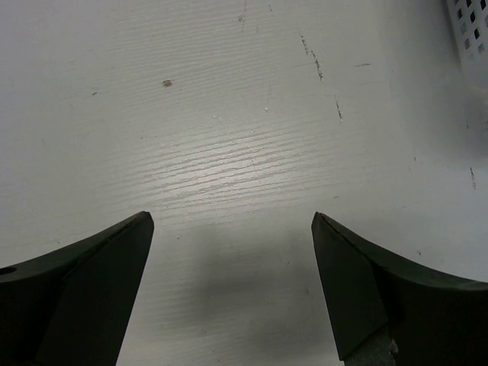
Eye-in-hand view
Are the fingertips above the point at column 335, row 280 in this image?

Yes

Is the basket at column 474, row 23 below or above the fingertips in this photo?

Above

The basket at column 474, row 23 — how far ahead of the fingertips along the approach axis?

4.4 in

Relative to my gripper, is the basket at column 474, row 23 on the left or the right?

Right

